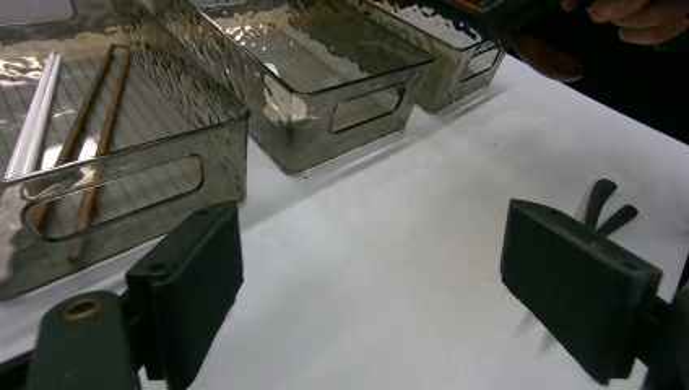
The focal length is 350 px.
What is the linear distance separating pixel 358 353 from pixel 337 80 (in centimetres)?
30.2

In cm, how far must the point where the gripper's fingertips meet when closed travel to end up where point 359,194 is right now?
17.9

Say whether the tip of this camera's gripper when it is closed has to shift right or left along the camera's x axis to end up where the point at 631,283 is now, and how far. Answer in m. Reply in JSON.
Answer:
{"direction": "right", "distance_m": 0.041}

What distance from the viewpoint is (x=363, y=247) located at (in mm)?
255

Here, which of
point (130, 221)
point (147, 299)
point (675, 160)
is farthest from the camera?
point (675, 160)

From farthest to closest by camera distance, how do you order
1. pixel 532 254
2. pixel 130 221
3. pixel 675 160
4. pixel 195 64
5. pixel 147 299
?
pixel 675 160, pixel 195 64, pixel 130 221, pixel 532 254, pixel 147 299

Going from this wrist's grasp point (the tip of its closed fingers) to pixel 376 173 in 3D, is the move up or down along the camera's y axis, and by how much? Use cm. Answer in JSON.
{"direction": "up", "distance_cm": 2.7}

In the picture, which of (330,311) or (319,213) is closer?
(330,311)

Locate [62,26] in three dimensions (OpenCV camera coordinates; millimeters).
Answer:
(-266, -159, 330)

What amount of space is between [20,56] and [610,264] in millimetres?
456

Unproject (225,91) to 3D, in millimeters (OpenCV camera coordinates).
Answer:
(-76, -66, 223)

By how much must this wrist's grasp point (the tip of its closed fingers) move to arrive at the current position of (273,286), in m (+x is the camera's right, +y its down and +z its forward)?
(-0.054, 0.050, 0.108)

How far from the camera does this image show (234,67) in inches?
11.06

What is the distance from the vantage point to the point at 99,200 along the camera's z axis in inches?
9.26

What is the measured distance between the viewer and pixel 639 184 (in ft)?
1.259

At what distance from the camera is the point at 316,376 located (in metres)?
0.191

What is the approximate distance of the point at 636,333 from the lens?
64 mm

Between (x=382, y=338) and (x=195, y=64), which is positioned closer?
(x=382, y=338)

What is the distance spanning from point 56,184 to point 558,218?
0.197m

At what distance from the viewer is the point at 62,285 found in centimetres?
19.6

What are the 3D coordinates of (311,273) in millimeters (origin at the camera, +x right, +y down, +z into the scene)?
(-22, 52, 233)

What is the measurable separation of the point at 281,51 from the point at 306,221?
26.2 cm

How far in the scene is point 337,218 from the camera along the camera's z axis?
0.884 feet

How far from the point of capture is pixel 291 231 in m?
0.253

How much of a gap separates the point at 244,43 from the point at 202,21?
13.6cm

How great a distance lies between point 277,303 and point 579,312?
0.566 ft

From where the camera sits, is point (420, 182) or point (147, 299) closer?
point (147, 299)
